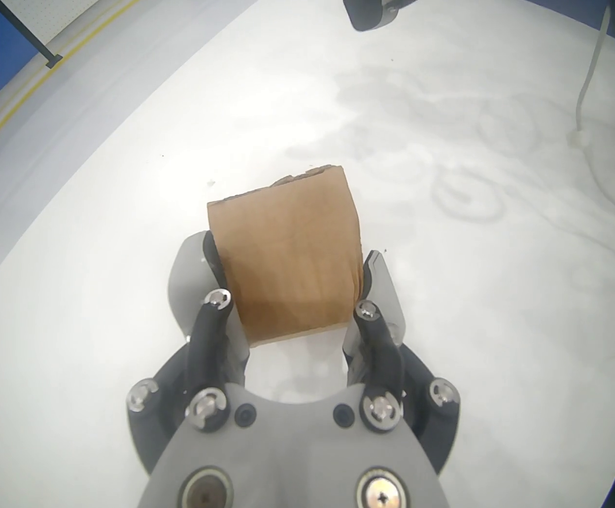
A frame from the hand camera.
What's the distance from my viewpoint to the carton at (x=289, y=255)? Use inches. Round it. approximately 4 inches
Which one is deeper in the image, pixel (x=502, y=478) or pixel (x=384, y=385)? pixel (x=502, y=478)
Distance from camera to pixel (x=401, y=278): does it exceed 4 inches? (Y/N) Y
Pixel (x=217, y=112) nearer to the lens than pixel (x=446, y=283)? (Y/N) N
Tell me the distance between the camera and pixel (x=96, y=393). Use inches. Round it. approximately 8 inches
